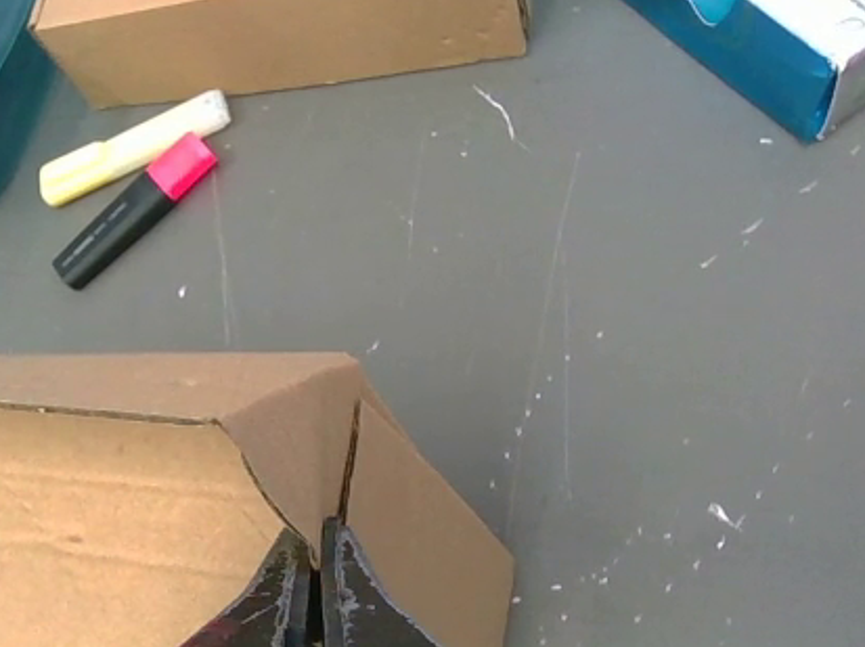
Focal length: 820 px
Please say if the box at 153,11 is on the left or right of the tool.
Left.
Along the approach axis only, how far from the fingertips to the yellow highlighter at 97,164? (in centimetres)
Approximately 32.8 cm.
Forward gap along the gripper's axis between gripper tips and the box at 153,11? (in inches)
Approximately 13.8 in.
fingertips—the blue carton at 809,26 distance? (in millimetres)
Approximately 300 mm.
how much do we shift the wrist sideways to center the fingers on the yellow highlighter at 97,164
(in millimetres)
Left by 131 mm.
